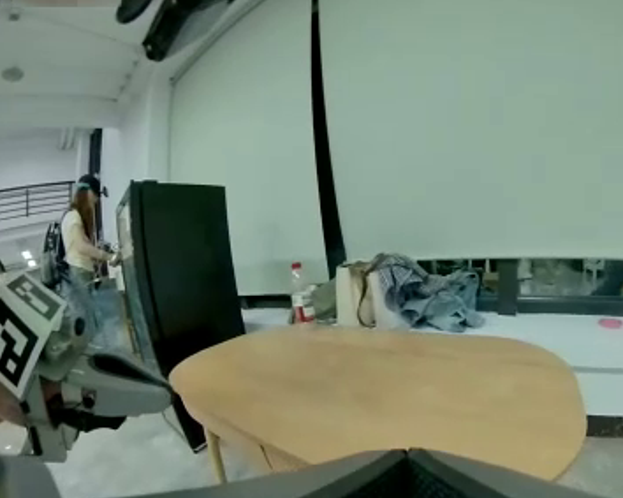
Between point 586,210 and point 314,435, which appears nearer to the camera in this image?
point 314,435

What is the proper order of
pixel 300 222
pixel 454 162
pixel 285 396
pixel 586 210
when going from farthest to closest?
pixel 300 222 → pixel 454 162 → pixel 586 210 → pixel 285 396

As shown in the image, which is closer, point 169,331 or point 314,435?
point 314,435

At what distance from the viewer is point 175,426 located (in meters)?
1.051

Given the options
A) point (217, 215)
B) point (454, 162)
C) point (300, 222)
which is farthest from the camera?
point (300, 222)

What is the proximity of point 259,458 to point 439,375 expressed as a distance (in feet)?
1.218

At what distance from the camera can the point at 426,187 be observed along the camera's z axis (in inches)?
40.11

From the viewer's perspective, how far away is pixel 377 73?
45.11 inches

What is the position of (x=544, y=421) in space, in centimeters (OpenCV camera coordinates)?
(27.3, 20.3, 18.9)

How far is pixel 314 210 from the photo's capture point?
1.387m

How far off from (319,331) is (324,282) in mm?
553

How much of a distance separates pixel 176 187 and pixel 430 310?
1050 millimetres

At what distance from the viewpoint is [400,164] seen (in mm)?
1100

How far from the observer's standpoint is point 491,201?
2.715 ft

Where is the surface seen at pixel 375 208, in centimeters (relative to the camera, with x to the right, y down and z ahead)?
(28.3, -19.1, 121.5)

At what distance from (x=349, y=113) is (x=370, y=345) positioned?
110.8 centimetres

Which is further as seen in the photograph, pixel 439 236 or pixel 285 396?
pixel 439 236

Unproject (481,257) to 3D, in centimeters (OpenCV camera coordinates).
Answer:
(62.9, 0.7, 87.1)

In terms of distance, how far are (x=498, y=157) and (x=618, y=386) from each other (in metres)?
0.890

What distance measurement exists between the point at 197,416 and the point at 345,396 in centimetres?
43.4

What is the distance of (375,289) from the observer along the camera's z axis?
2.771ft

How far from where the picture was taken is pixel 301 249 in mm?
1461

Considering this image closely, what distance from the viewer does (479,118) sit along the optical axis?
84.3 centimetres
